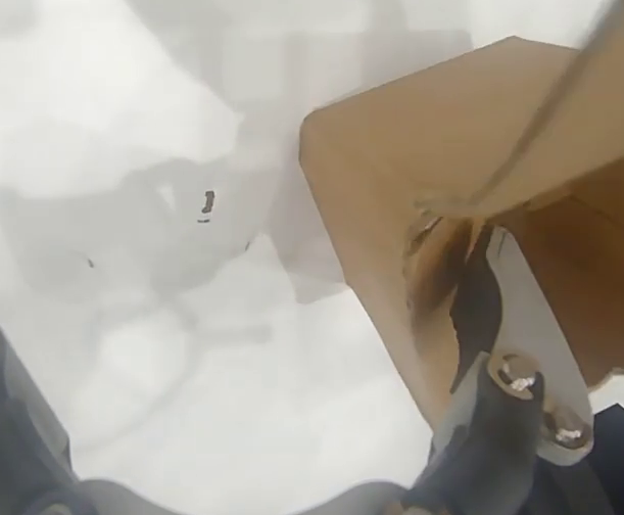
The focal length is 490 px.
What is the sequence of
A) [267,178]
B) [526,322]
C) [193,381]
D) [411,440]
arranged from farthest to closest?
1. [411,440]
2. [193,381]
3. [267,178]
4. [526,322]

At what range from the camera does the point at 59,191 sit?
140 mm

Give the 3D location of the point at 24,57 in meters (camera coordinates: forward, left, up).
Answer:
(0.121, 0.079, 0.055)

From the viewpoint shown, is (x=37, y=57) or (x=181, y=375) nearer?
(x=37, y=57)

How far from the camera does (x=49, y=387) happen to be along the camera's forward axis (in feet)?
0.55

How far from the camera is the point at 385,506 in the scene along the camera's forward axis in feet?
0.22

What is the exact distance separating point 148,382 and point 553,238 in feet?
0.56

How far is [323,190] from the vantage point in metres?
0.17

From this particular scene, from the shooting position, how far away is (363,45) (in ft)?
0.55

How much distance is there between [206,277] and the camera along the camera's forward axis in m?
0.18

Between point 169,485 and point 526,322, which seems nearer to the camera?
point 526,322

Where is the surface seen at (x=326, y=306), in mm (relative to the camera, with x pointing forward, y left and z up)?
(212, -6, -20)

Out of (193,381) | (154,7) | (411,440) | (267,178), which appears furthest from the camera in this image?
(411,440)

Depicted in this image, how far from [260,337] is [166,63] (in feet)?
0.37

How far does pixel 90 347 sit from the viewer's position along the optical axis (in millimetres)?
167

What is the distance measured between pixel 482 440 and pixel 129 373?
13.8 cm

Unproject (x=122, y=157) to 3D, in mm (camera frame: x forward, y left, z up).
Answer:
(145, 59, 31)

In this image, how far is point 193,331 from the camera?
185mm

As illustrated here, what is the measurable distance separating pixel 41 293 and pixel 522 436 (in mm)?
139

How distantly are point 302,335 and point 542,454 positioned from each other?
0.13 meters

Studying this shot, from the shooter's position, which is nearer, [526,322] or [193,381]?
[526,322]

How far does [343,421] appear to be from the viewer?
0.25 metres
